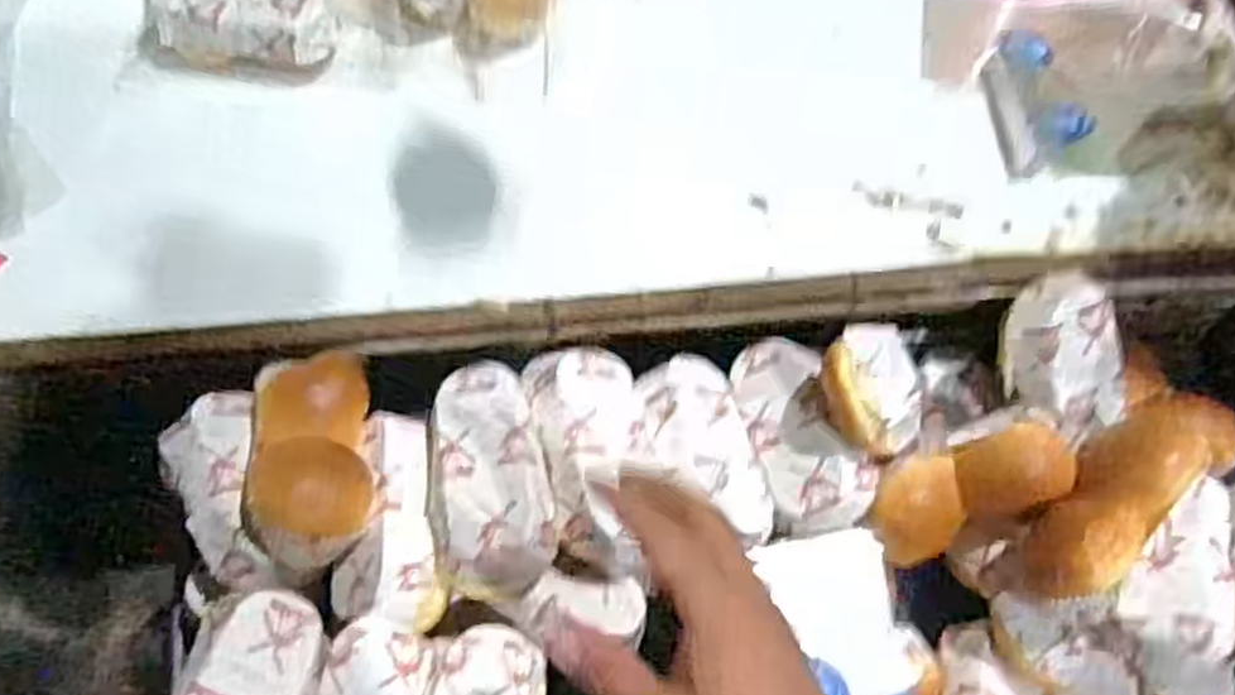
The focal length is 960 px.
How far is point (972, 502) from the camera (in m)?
0.590
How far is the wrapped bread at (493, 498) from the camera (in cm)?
58.1
